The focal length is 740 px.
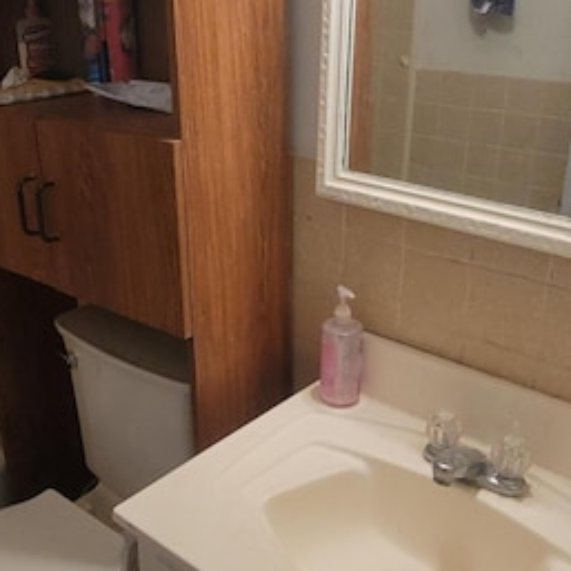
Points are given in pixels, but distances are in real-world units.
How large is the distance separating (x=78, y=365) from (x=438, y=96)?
0.81 m

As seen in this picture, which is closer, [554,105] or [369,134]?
[554,105]

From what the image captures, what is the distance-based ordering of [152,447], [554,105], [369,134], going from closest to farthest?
[554,105], [369,134], [152,447]

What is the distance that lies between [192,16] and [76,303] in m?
0.87

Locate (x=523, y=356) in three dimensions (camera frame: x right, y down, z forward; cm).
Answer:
(33, 10, 106)

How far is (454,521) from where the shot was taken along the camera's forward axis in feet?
3.39

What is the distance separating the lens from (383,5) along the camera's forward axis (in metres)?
1.04

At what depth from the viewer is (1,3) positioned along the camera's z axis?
1425 millimetres

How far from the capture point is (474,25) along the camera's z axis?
0.98m

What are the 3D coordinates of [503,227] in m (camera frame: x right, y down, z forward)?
(0.28, -0.08, 0.99)

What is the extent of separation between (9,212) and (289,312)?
1.71ft

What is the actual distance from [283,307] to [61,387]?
0.71 meters

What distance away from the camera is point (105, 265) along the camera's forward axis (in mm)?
1142

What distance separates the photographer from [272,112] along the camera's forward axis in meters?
1.12

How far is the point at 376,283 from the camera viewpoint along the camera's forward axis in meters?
1.17

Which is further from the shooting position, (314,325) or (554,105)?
(314,325)

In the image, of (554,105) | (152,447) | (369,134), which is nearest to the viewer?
(554,105)

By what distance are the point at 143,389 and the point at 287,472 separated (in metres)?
0.34

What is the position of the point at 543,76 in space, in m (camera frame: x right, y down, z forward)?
(0.32, -0.26, 0.93)

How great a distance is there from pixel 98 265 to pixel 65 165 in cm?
16

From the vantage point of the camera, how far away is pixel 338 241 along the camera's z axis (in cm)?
119

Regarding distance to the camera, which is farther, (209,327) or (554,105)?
(209,327)

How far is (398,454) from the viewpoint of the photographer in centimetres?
109
